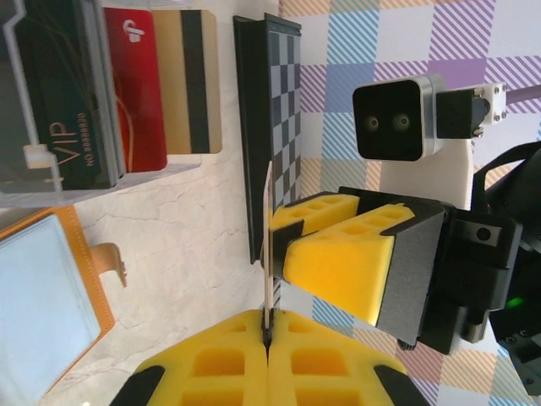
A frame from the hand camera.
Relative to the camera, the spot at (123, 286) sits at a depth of 261 millimeters.
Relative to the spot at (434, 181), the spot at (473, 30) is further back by 371 millimeters.
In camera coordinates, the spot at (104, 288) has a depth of 243 millimeters.
